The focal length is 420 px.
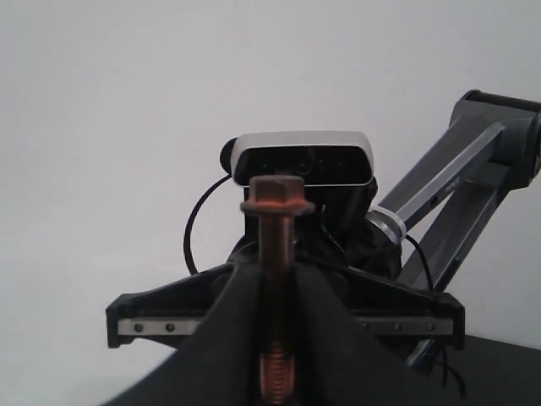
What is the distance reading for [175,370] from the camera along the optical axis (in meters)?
0.069

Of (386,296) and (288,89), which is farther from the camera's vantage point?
(288,89)

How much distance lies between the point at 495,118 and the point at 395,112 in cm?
29.4

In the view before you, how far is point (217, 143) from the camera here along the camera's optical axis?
0.701 metres

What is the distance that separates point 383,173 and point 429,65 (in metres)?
0.187

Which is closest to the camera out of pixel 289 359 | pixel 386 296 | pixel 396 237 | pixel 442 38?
pixel 289 359

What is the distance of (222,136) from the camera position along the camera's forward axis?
69.8cm

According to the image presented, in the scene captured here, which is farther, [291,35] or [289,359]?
[291,35]

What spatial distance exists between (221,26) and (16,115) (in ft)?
1.201

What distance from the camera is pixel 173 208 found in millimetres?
731

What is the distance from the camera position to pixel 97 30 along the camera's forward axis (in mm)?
659

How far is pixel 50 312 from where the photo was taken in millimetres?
568

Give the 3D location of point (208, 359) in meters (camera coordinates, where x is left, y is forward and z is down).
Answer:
(0.011, 0.072, 0.030)

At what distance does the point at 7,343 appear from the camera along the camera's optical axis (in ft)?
1.625

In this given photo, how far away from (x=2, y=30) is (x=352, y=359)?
2.548 feet

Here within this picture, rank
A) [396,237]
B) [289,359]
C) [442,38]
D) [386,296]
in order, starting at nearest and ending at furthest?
[289,359], [386,296], [396,237], [442,38]

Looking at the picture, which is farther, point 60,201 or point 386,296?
point 60,201

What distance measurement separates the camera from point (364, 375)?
6.6 cm

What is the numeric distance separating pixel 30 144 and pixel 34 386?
40.7cm

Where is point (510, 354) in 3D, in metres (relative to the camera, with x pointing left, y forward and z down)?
(-0.390, 0.688, 0.278)

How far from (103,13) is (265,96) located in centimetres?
27.8

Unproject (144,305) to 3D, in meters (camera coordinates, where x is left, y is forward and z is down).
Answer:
(0.063, 0.209, 0.060)

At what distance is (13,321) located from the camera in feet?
1.751
